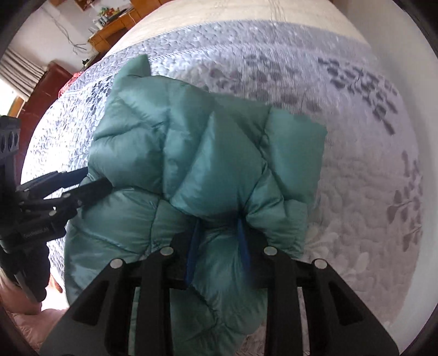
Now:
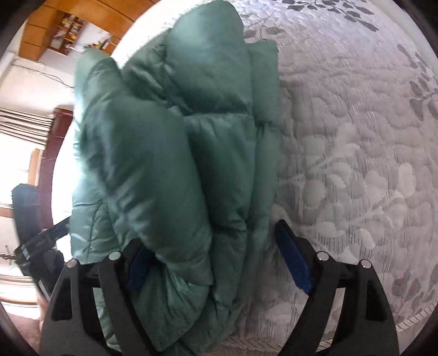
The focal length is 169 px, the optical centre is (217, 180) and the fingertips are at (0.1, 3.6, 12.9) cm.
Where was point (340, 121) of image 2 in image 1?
[333, 216]
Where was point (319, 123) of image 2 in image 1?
[320, 215]
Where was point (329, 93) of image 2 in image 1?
[334, 192]
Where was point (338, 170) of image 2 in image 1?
[320, 250]
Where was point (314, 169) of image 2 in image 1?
[304, 247]
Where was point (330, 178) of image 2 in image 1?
[312, 255]
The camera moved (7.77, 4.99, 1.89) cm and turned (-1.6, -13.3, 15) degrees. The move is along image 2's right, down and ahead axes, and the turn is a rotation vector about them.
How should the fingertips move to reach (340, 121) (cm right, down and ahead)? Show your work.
In image 1: (333, 216)
Lens distortion: too large to triangulate
Depth by eye ≈ 11.4 cm
Right of the camera ≈ 11.1 cm
Down from the camera ≈ -5.3 cm
Offset = (right, down, depth) − fingertips = (11.1, -5.3, 11.4) − (0.1, 3.6, 12.9) = (11.0, -8.9, -1.5) cm
If I closed now, would that point be between the fingertips? no
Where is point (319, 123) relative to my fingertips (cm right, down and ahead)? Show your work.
In image 1: (320, 215)
Lens distortion: too large to triangulate
Depth by eye ≈ 12.4 cm
Right of the camera ≈ 9.1 cm
Down from the camera ≈ -5.1 cm
Offset = (right, down, depth) − fingertips = (9.1, -5.1, 12.4) − (0.1, 3.6, 12.9) = (9.0, -8.7, -0.5) cm
If I closed now, would that point be between the fingertips? no
